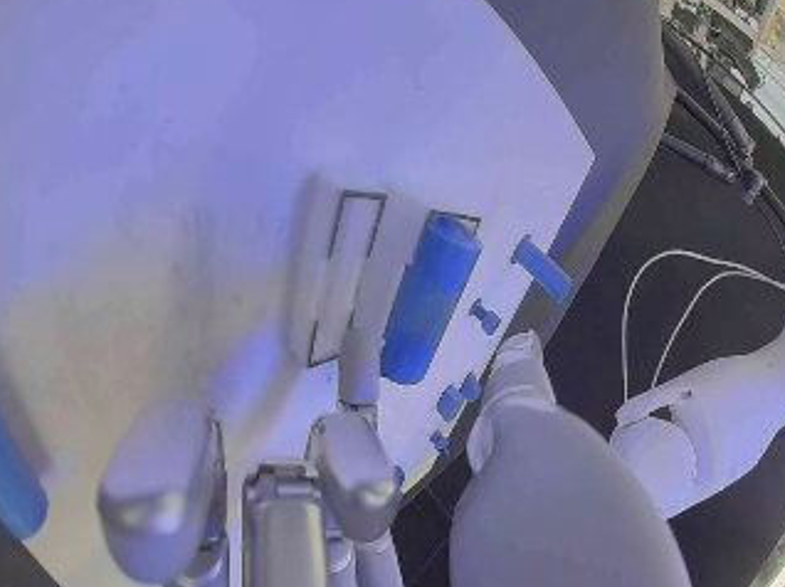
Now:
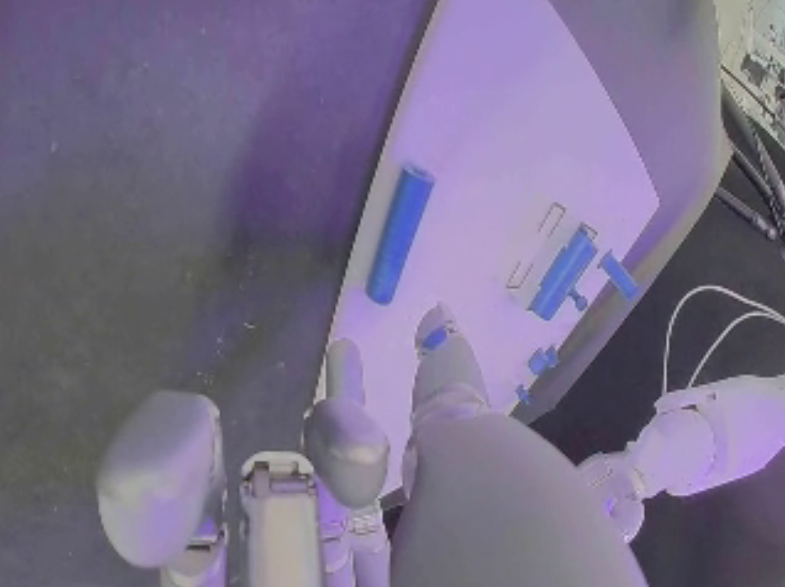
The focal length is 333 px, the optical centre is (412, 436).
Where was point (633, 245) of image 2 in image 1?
[562, 225]
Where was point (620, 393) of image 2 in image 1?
[574, 392]
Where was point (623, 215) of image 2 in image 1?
[539, 186]
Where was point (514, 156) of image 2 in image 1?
[197, 146]
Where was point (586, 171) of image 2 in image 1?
[436, 119]
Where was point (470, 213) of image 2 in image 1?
[143, 303]
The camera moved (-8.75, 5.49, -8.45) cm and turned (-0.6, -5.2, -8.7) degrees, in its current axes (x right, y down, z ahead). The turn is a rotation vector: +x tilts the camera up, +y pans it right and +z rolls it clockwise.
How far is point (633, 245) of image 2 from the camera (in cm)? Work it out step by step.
In image 1: (562, 225)
Lens distortion: too large to triangulate
Estimated depth ~ 34.4 cm
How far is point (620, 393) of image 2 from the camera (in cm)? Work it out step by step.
In image 1: (574, 392)
Lens distortion: too large to triangulate
Estimated depth ~ 66.1 cm
